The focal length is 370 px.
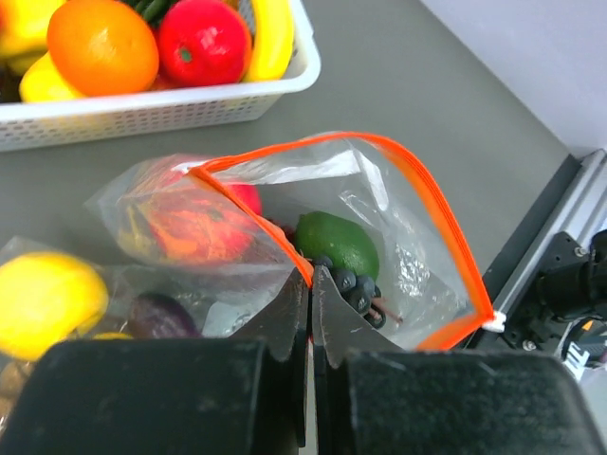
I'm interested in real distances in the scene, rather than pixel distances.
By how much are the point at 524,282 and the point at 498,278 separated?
0.098 feet

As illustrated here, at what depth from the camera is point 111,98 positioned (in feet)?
0.922

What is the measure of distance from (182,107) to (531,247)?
0.472 metres

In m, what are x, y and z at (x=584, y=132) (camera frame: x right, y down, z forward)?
(0.459, -0.159, 0.609)

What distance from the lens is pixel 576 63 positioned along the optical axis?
56.0 cm

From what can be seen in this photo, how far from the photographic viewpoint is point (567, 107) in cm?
60.4

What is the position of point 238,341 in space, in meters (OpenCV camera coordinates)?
(-0.007, 0.011, 0.036)

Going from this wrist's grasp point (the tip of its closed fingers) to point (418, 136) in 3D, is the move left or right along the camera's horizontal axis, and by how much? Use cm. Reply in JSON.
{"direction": "right", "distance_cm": 15.0}

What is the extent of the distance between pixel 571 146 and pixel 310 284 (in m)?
0.700

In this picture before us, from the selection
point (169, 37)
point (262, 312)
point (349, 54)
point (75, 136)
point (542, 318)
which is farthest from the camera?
point (349, 54)

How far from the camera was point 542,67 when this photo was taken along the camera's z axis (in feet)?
1.945

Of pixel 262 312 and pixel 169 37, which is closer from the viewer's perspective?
pixel 262 312

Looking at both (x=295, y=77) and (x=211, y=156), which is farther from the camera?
(x=211, y=156)

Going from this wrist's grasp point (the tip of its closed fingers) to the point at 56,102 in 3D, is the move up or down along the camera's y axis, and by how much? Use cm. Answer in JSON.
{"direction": "up", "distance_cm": 11.1}

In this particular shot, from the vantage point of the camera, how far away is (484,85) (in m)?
0.582

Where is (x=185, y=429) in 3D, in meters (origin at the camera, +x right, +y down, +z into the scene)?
(-0.010, 0.016, 0.030)

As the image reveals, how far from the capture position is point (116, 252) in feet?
1.125

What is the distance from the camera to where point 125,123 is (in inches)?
13.44

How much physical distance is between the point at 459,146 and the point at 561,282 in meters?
0.217

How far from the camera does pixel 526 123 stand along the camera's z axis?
22.95 inches

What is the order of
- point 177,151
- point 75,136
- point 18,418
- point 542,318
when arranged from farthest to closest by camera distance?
point 542,318
point 177,151
point 75,136
point 18,418

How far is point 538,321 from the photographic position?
0.442 metres

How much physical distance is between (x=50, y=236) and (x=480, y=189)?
505mm

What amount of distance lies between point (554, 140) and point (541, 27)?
0.174 metres

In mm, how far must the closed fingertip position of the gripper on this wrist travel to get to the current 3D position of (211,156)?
290

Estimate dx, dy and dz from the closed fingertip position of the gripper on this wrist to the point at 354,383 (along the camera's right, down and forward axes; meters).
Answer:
(0.003, -0.005, -0.116)

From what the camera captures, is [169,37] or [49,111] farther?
[169,37]
